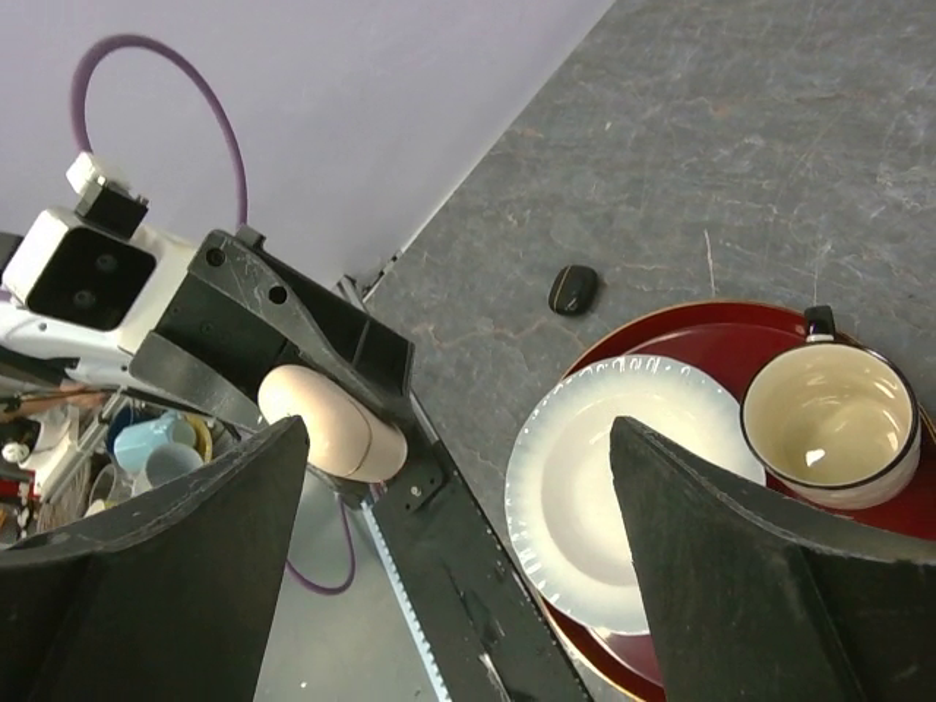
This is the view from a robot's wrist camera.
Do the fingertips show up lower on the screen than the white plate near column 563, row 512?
no
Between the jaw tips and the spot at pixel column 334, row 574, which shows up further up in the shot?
the jaw tips
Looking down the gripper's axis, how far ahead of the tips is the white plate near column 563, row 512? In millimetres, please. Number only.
123
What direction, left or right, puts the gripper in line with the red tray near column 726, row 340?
right
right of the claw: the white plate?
yes
